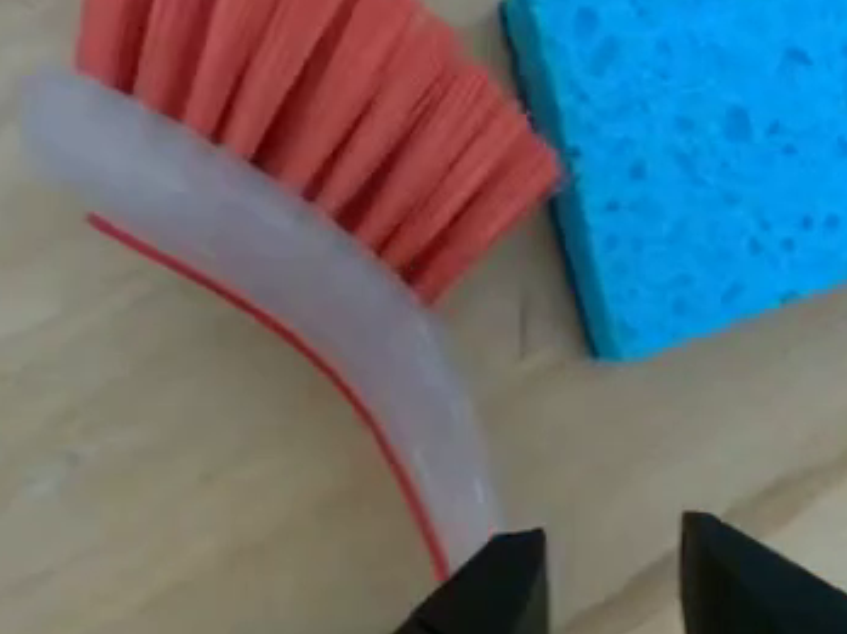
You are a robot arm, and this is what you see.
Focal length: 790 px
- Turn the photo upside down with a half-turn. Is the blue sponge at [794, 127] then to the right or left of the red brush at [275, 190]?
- left
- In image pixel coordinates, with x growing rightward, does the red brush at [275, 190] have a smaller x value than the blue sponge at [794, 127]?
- yes
